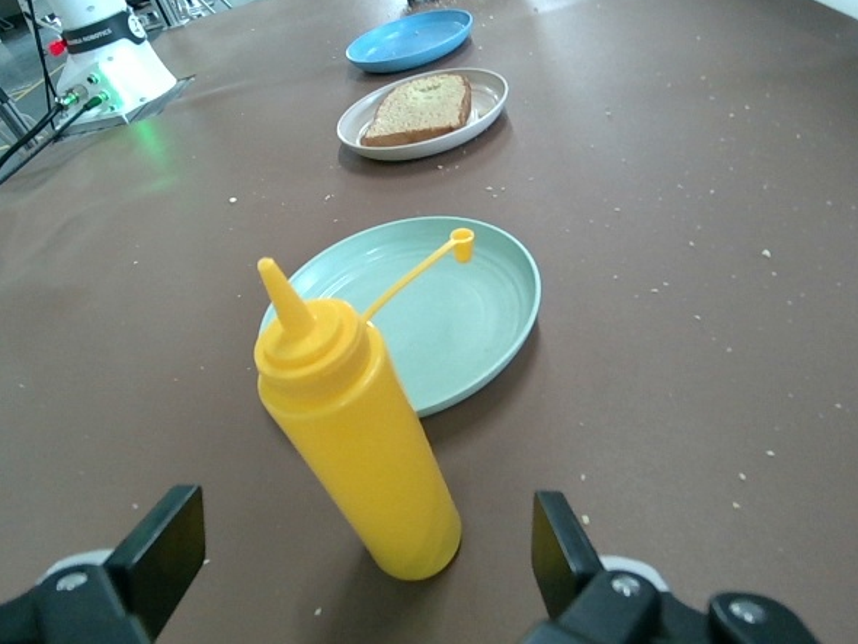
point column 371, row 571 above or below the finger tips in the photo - below
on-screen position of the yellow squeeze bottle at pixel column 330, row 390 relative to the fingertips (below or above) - above
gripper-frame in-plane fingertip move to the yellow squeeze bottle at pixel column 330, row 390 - left by 0.6 inches / up by 1.1 inches
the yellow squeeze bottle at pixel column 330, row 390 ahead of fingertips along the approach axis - 0.8 inches
